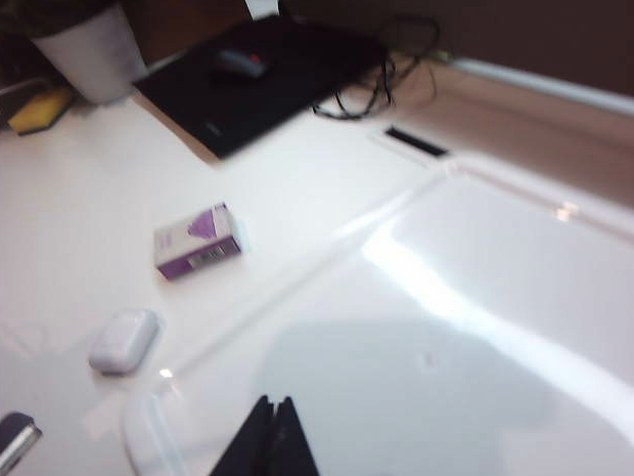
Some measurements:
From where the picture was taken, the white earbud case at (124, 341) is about 37cm away.
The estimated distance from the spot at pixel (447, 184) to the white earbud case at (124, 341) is 31cm.
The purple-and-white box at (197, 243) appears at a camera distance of 43cm.
